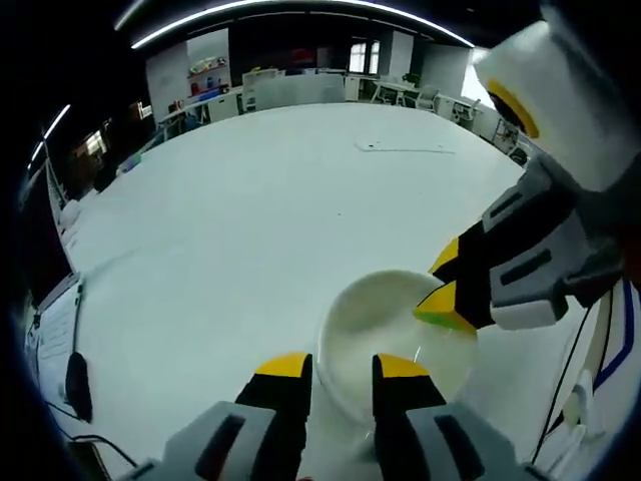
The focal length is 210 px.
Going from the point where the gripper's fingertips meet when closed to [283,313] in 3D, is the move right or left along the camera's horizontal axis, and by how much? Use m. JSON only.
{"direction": "left", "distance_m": 0.045}

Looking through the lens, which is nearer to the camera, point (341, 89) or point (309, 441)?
point (309, 441)

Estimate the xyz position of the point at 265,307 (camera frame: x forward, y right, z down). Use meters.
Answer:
(0.189, -0.066, 0.044)

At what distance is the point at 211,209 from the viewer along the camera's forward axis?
277 mm

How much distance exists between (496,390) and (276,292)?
246mm

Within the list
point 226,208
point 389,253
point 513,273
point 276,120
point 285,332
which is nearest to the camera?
point 513,273

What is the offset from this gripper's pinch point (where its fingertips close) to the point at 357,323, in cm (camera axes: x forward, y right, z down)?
(0.9, 1.6, -1.0)

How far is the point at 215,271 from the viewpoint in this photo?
21.1 cm

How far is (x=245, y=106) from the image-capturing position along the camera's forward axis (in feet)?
6.783

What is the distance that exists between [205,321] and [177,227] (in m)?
0.175

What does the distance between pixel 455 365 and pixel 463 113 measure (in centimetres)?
485.0

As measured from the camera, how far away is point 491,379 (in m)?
0.142

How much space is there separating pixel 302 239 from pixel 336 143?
12.06 inches

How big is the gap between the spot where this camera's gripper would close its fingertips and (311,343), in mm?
54

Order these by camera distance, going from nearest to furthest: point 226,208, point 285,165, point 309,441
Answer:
1. point 309,441
2. point 226,208
3. point 285,165

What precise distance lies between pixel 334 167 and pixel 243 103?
9.165ft

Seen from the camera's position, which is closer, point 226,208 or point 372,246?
point 372,246

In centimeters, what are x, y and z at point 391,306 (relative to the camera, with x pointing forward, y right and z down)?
(14.1, 3.8, 3.2)

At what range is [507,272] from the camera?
7.0 cm

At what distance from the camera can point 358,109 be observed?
0.701m

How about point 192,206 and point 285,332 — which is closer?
point 285,332

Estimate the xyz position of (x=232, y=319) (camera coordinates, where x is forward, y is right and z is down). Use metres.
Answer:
(0.179, -0.098, 0.056)

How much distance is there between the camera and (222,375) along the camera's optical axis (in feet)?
0.475

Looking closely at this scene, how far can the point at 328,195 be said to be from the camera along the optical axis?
297 millimetres

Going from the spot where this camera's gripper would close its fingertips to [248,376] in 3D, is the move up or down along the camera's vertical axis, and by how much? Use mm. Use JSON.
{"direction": "down", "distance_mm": 47}

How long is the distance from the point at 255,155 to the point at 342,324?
411mm

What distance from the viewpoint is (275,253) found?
0.229 metres
